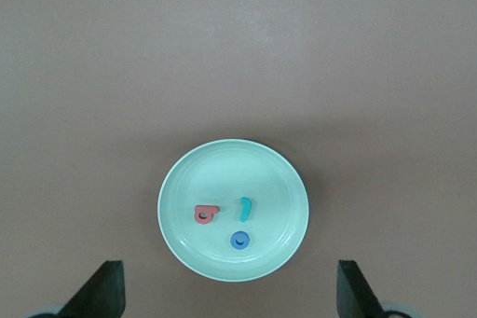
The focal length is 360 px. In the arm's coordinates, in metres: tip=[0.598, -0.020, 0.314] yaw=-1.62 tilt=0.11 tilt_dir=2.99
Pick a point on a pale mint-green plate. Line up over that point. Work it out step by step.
Pale mint-green plate: at (221, 172)
Spot straight below the gripper: (249, 131)
Error right in the picture ≈ -0.038 m
Error up in the picture ≈ -0.053 m
Picture right, in the arm's axes = (cos(yaw), sin(yaw)) = (cos(-1.62), sin(-1.62)) = (-0.049, -0.999)
Picture up, in the arm's axes = (-sin(yaw), cos(yaw)) = (0.999, -0.049)
Move = error right · picture right + error up · picture up = -0.038 · (-0.049, -0.999) + (-0.053) · (0.999, -0.049) = (-0.051, 0.041) m
New position = tip + move = (0.598, -0.020) + (-0.051, 0.041) = (0.547, 0.021) m
Distance to move = √((-0.051)² + 0.041²) = 0.065 m
Lined up to begin with (within 0.02 m)? 0.065 ≥ 0.02, so no
